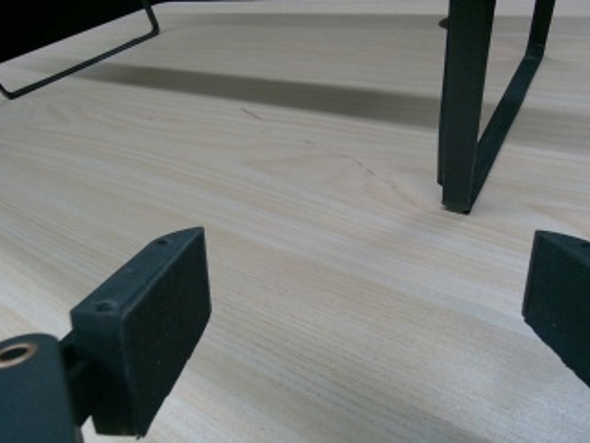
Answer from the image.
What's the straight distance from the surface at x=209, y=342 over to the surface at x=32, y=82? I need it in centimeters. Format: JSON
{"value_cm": 27}

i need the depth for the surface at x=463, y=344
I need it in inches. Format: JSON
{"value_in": 3}

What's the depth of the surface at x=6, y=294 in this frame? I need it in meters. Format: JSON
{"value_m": 0.12}

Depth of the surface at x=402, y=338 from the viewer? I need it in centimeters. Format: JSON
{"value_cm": 8}

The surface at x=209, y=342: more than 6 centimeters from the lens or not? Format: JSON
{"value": true}

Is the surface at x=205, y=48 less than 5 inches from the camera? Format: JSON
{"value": false}

